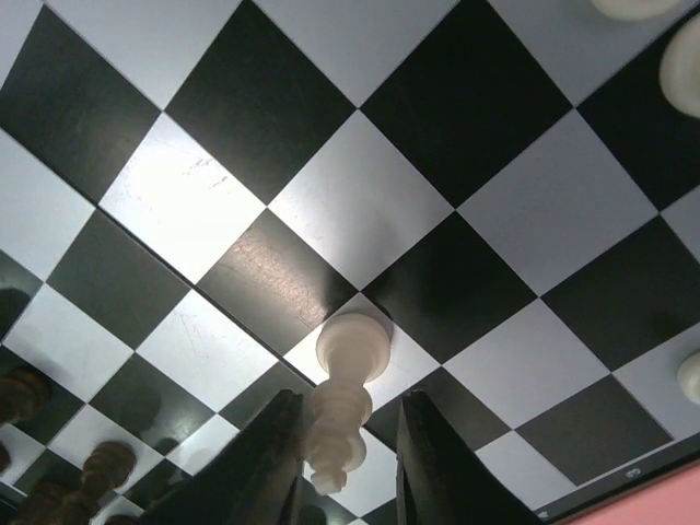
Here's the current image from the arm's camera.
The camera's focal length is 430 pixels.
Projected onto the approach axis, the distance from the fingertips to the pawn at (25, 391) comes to 0.029 metres.
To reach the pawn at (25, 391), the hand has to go left.
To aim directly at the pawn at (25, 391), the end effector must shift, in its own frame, down.
